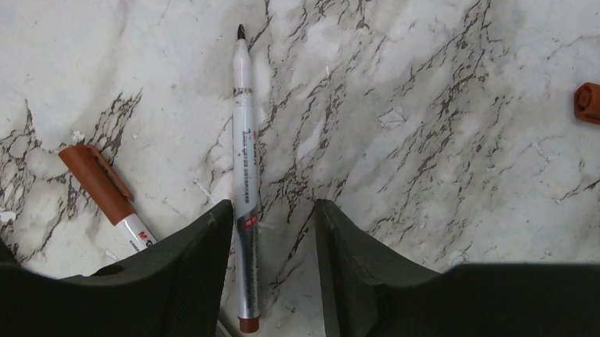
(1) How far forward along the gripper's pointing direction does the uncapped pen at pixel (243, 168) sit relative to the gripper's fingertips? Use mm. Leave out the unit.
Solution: 16
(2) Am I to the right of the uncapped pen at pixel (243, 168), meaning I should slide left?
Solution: yep
